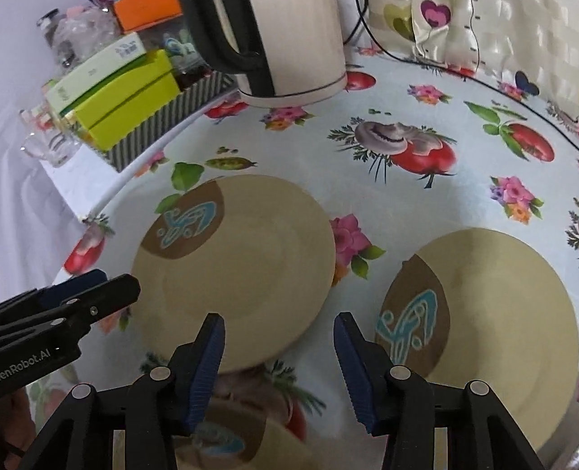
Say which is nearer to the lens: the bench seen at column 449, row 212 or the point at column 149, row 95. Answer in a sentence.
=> The closer one is the bench seen at column 449, row 212.
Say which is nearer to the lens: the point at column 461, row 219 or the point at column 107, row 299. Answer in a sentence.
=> The closer one is the point at column 107, row 299.
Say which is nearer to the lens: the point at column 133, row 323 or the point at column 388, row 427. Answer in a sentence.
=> The closer one is the point at column 388, row 427.
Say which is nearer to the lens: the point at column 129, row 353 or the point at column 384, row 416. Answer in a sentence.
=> The closer one is the point at column 384, row 416.
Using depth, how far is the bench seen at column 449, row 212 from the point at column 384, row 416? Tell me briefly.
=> Best guess: 169 millimeters.
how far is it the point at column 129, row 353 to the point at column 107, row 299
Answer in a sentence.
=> I get 64 millimeters.
